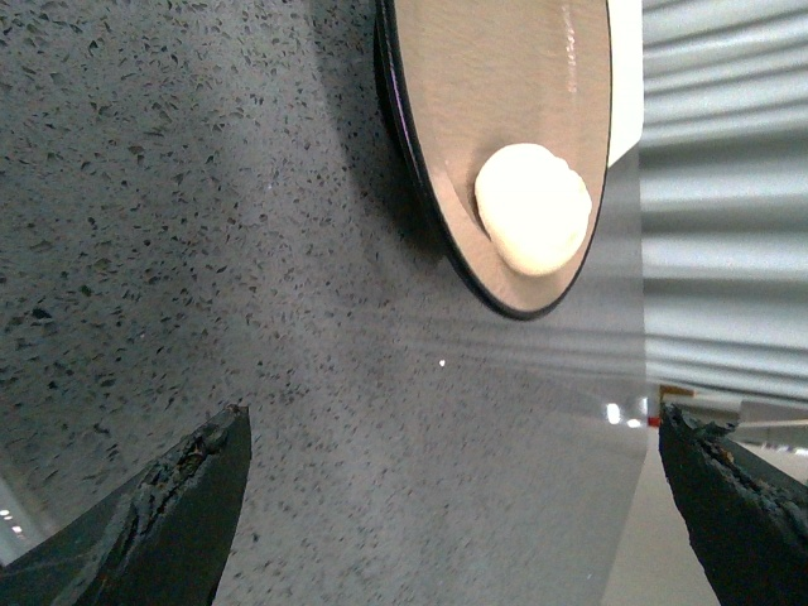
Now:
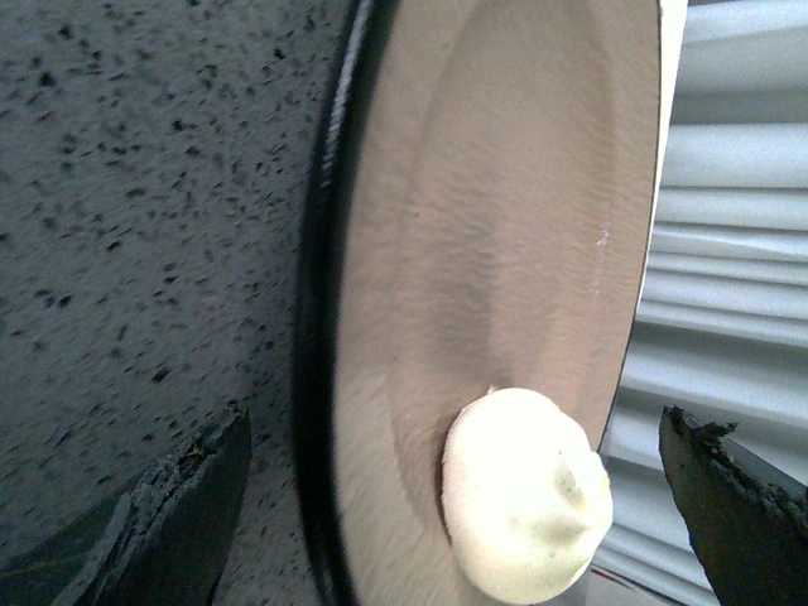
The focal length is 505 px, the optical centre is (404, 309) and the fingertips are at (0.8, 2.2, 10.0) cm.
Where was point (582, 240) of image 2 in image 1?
[554, 50]
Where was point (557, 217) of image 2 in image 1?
[529, 35]
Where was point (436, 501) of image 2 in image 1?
[477, 217]
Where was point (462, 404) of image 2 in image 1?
[482, 163]
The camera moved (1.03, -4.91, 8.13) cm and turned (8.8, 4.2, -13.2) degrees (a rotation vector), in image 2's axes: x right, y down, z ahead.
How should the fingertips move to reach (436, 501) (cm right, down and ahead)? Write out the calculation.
Same point in image 1: (477, 217)
Lens distortion: small
Without the rotation = (477, 217) rotated by (-8.8, -4.2, 13.2) degrees = (449, 310)
Parallax in y = 310 - 501 = -191 px
Pixels from centre = 310 - 309 = 1 px
Depth = (focal length · move down - pixels from centre · move ahead) / parallax = (505 · (-4.91) - 1 · 8.13) / (-191) = (-2479.55 - 8.13) / (-191) = -2487.68 / (-191) = 13.0 cm
Right of the camera = (x - centre x) · depth / focal length = (436 - 404) · 13.0 / 505 = 0.8 cm
Down from the camera = (y - centre y) · depth / focal length = (501 - 309) · 13.0 / 505 = 4.9 cm
Offset = (right, down, depth) - fingertips = (0.8, 4.9, 13.0) - (0.8, 2.2, 10.0) = (0.0, 2.7, 3.0) cm
Between the fingers? no
